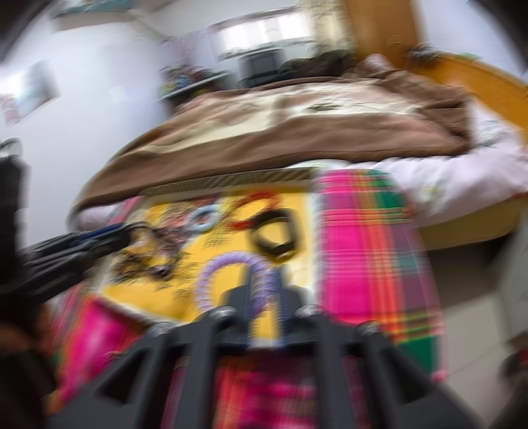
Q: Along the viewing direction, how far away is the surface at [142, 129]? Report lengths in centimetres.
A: 158.7 cm
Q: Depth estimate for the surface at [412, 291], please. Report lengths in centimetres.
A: 15.0 cm
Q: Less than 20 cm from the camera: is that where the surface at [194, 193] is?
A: nope
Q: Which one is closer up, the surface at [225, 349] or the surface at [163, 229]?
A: the surface at [225, 349]
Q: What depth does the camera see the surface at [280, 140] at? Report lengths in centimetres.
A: 55.7 cm
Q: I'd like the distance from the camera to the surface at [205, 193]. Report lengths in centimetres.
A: 33.7 cm
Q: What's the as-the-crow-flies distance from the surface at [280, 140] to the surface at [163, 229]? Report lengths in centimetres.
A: 41.2 cm
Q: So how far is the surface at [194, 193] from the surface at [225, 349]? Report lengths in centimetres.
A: 31.2 cm
